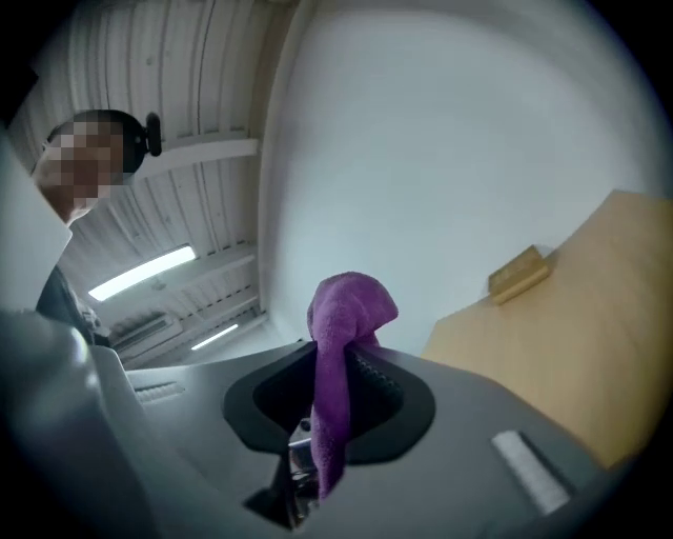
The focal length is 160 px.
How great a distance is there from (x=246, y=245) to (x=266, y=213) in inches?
37.07

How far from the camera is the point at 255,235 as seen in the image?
2323mm

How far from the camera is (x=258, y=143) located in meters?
1.082

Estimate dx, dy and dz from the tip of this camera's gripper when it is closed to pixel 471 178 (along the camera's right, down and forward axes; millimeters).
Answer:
(488, -358, 314)

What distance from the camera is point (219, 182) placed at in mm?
1342

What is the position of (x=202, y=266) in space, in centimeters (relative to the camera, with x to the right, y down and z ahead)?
(-188.6, 3.0, 188.8)

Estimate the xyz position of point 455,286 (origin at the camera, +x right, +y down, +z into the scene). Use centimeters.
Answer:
(53.6, 9.8, 60.9)

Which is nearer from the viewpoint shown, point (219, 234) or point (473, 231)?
point (473, 231)

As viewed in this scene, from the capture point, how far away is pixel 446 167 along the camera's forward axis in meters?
0.468

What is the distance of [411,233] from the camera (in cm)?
68.0

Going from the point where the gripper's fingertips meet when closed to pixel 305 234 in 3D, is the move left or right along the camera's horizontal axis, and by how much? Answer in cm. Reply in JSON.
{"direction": "left", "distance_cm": 23.9}

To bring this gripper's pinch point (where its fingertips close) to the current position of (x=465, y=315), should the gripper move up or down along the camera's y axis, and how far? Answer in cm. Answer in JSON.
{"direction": "down", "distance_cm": 16.1}

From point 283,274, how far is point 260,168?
1.224m

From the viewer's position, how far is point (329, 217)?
102.2 centimetres

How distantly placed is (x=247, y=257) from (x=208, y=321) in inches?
65.47

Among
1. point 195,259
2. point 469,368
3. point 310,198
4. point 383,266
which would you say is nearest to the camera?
point 469,368

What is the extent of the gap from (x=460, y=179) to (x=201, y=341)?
14.395ft

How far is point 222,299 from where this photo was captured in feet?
9.088

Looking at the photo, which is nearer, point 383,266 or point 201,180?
point 383,266

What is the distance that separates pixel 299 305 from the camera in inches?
78.92

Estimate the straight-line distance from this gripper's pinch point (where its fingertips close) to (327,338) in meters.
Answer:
0.011

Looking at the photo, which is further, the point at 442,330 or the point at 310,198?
the point at 310,198

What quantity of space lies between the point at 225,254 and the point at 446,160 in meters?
2.635

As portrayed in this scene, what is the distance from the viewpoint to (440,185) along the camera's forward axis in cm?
51.4

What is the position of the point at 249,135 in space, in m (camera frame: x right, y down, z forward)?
(-0.790, -1.197, 1.130)

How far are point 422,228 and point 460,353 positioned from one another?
50.3cm

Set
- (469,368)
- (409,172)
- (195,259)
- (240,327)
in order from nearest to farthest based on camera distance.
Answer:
(469,368) → (409,172) → (195,259) → (240,327)
